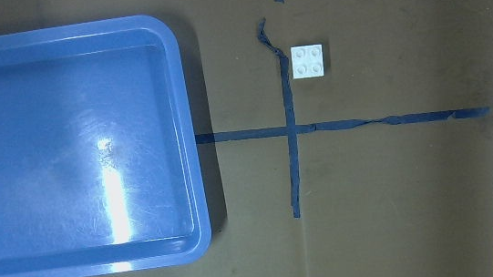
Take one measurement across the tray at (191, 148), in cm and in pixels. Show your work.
True span ~ 26.6 cm
Edge pixels: (68, 25), (102, 274)
Span in pixels = sqrt((102 - 68)**2 + (274 - 25)**2) = 251 px
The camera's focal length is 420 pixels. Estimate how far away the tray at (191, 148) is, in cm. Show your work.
Depth = focal length * true span / span in pixels = 420 * 26.6 / 251 = 44.5 cm
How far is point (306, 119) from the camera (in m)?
0.47
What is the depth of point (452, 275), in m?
0.51
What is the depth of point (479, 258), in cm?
50.2
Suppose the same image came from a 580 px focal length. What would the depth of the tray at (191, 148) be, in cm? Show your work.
Depth = focal length * true span / span in pixels = 580 * 26.6 / 251 = 61.5 cm
